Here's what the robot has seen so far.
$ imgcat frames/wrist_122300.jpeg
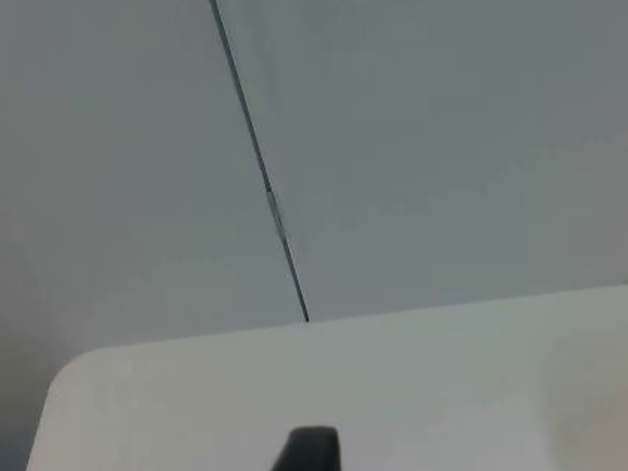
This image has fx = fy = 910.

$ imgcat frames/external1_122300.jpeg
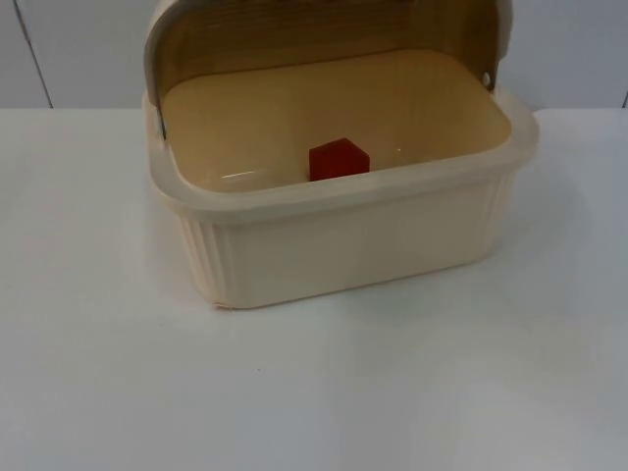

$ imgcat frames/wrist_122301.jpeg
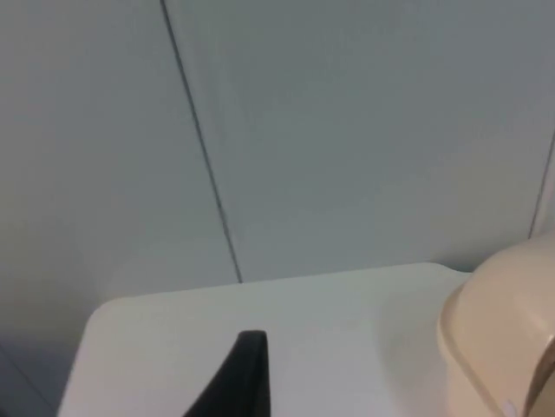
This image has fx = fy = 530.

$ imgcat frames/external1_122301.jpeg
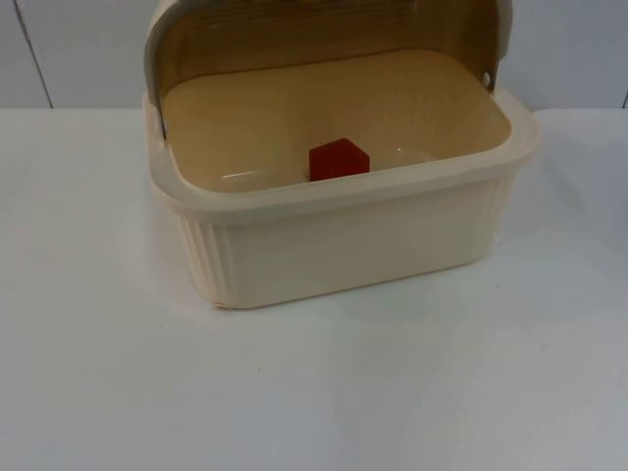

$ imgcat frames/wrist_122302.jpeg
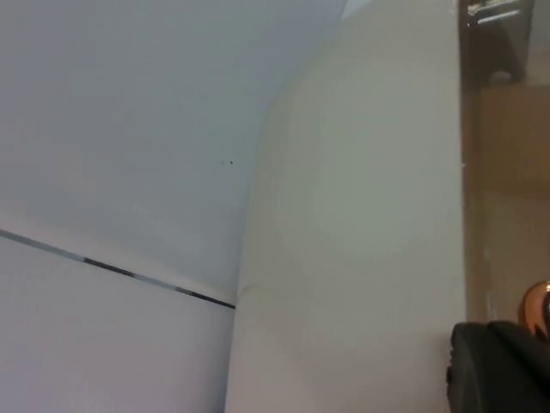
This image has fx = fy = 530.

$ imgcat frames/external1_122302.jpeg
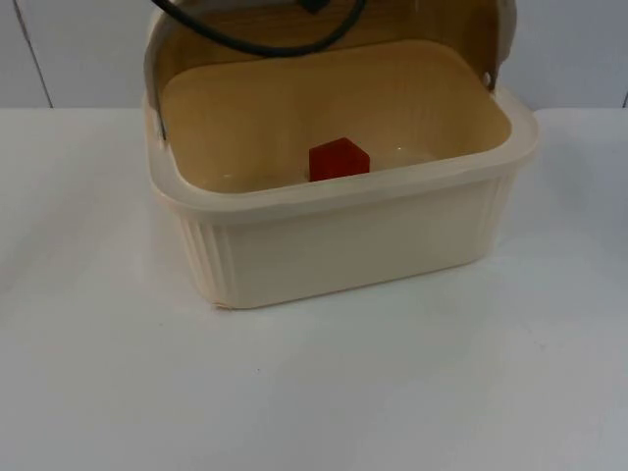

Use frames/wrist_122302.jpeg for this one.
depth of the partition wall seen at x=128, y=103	0.341 meters
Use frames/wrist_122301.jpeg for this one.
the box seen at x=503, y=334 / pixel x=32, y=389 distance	0.798 meters
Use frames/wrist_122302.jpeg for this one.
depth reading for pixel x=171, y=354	0.421 meters
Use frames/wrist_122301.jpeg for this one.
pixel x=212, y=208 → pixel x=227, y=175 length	0.056 meters
